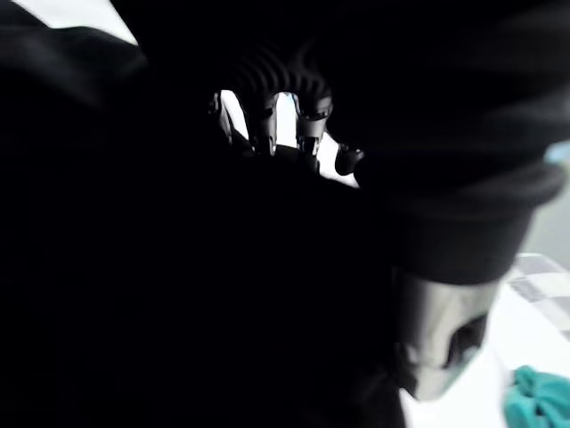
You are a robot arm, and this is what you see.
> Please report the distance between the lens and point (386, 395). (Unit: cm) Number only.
10.2
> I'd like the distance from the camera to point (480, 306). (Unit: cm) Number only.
7.3
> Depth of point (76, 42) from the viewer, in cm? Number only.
13.8
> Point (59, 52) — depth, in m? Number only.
0.133
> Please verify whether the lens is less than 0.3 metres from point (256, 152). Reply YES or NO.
YES
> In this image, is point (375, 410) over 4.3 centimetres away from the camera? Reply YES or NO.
YES
